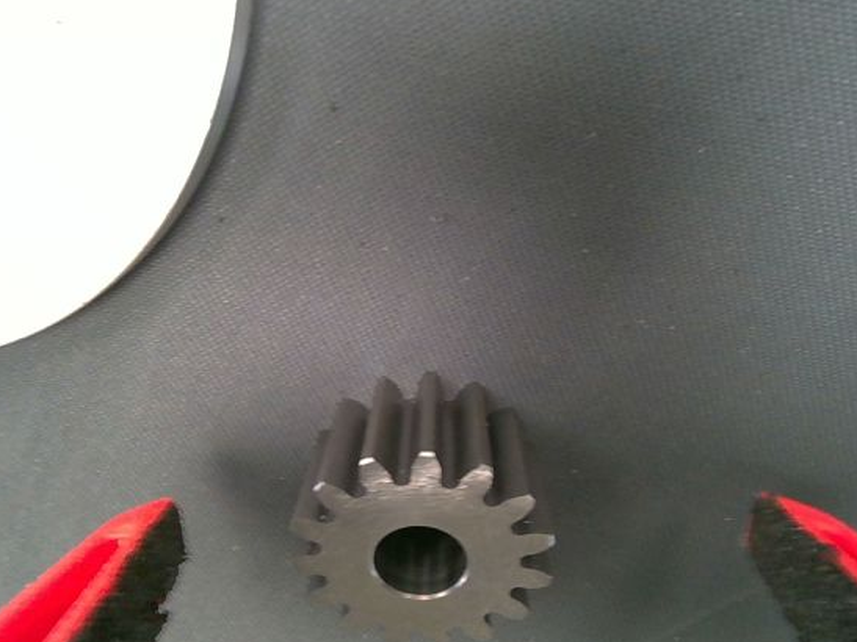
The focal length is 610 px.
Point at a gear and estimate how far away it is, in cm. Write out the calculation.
Location: (415, 519)
Edge pixels: (292, 527), (532, 496)
Apparent size = sqrt((532 - 292)^2 + (527 - 496)^2) = 242 px
True size: about 3.5 cm
Depth = focal length * true size / apparent size = 610 * 3.5 / 242 = 8.8 cm
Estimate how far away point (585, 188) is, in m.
0.090
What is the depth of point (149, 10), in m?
0.076
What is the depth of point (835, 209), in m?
0.090
